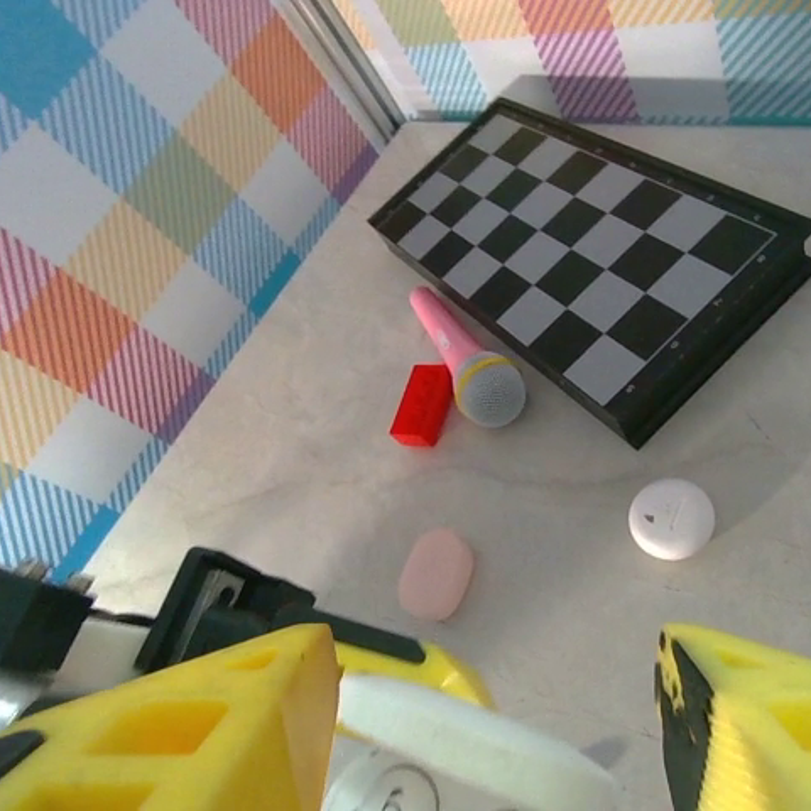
Placing a thin print of this photo face down on a lightbox and looking down through the paper, which side would the chessboard at (620, 269) appear on: left or right?

left

In a list sorted by decreasing x-coordinate, would an object exactly at the image centre come before or after the chessboard at (620, 269)?

after

